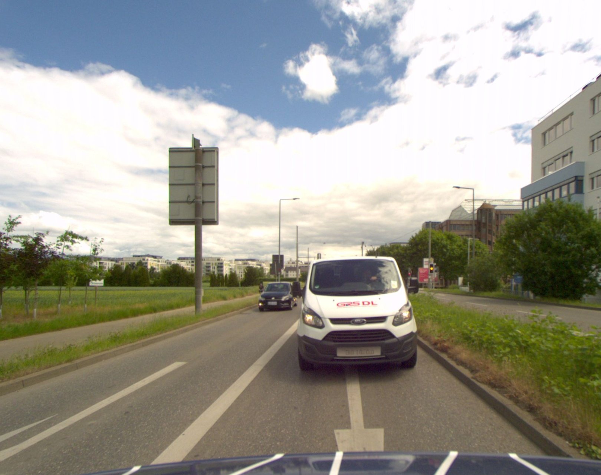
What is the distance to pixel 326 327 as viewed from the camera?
15.5 ft

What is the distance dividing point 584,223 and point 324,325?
18.7m

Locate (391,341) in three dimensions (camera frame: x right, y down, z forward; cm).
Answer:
(133, 151, 461)

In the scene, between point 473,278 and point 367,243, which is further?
point 367,243

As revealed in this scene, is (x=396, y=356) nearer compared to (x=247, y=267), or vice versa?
(x=396, y=356)

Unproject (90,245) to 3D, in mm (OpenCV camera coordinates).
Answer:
(-13002, 700, 23270)

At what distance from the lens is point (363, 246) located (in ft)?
142

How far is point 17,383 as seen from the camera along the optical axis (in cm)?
549

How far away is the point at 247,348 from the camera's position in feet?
27.5

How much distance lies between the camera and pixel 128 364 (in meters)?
7.08

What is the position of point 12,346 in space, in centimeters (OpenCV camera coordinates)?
(-973, 383, 1244)

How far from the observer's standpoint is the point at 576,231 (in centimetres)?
1829

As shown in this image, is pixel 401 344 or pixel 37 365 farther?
pixel 37 365

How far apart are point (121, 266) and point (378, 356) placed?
8354 centimetres

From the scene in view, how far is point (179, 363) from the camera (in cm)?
703

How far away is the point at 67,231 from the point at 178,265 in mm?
53885

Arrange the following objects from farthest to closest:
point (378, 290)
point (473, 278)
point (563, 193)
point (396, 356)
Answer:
1. point (563, 193)
2. point (473, 278)
3. point (378, 290)
4. point (396, 356)

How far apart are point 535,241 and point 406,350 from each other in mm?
19938

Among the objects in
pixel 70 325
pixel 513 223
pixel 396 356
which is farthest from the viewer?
pixel 513 223

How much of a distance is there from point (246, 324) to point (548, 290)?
17.4 m

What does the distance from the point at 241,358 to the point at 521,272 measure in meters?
19.4

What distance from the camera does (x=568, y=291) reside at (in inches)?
681

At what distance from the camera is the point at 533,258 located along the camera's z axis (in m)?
18.3
